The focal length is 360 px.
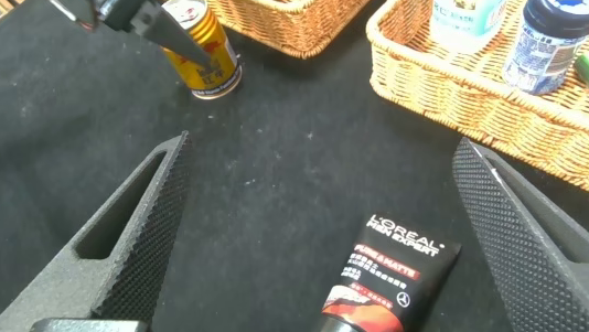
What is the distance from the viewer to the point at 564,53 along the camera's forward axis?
26.4 cm

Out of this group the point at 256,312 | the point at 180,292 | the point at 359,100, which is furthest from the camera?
the point at 359,100

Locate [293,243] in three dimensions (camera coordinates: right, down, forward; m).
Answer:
(0.000, 0.064, 0.299)

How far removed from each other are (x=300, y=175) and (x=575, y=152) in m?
0.21

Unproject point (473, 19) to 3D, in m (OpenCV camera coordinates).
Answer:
(0.160, -0.131, 0.316)

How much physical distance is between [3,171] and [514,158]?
1.776ft

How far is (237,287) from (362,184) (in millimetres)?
135

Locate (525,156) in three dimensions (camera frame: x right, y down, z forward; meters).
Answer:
(0.184, -0.008, 0.282)

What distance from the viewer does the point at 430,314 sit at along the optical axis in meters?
0.25

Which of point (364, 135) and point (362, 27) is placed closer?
point (364, 135)

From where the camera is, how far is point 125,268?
0.08 metres

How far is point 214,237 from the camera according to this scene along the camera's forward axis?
31.9 centimetres

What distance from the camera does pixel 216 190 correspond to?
1.131 ft

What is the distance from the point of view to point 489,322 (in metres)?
0.24

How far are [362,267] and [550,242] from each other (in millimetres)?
171

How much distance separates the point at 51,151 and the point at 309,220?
0.33 meters

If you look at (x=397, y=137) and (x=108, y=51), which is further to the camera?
(x=108, y=51)

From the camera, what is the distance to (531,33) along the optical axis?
0.27m

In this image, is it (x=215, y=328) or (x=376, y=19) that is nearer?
(x=215, y=328)

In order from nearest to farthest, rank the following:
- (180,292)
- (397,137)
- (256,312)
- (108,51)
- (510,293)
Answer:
(510,293)
(256,312)
(180,292)
(397,137)
(108,51)

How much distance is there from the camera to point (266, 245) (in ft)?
1.00

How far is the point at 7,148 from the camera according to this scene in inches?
17.39

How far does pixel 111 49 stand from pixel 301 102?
12.28 inches
